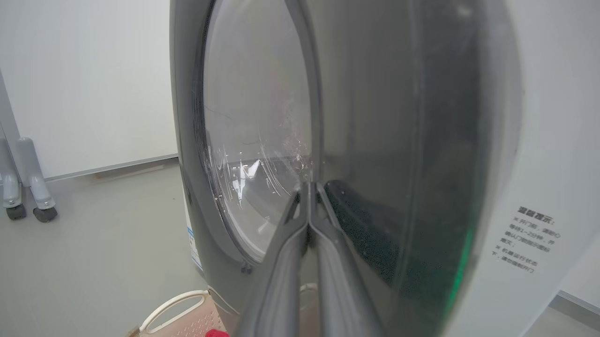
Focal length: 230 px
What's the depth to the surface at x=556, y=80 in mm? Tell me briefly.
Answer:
The z-distance from the camera to the surface at x=556, y=80 is 130 mm.
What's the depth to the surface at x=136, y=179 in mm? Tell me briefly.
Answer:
The z-distance from the camera to the surface at x=136, y=179 is 974 mm.
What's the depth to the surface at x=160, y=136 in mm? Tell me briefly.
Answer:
The z-distance from the camera to the surface at x=160, y=136 is 1010 mm.
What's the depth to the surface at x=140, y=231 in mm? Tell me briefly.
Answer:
The z-distance from the camera to the surface at x=140, y=231 is 692 mm.
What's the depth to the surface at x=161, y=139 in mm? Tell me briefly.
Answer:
The z-distance from the camera to the surface at x=161, y=139 is 1017 mm.
